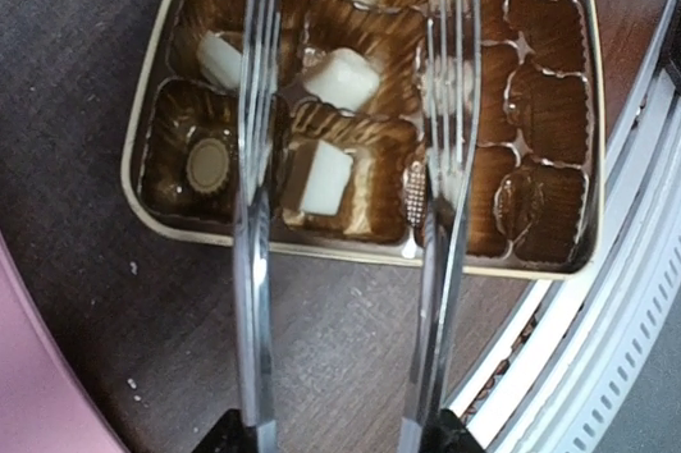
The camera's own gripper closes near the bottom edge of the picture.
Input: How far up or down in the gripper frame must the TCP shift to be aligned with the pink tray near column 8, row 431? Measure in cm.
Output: Down by 6.5 centimeters.
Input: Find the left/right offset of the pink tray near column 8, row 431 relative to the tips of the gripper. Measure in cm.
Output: Left by 15.1 centimeters.
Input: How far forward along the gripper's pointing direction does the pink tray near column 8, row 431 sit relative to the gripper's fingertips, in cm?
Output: Roughly 2.1 centimeters.
